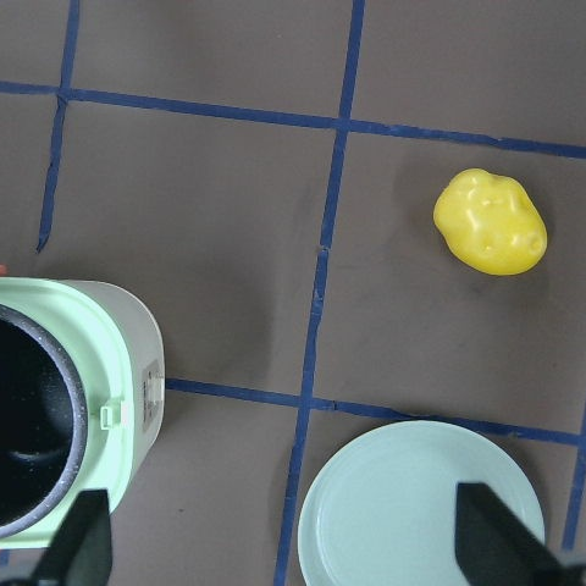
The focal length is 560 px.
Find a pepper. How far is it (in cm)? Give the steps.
Position in the image: (491, 225)
Edges: (460, 174), (518, 273)
Size in pixels = √((518 - 460)² + (273 - 174)²) = 115 px
True size ≈ 9.1 cm
Distance = focal length × true size / size in pixels = 560 × 9.1 / 115 = 44.3 cm
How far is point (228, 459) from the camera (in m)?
0.496
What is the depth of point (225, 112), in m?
0.487
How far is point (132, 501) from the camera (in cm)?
50.2
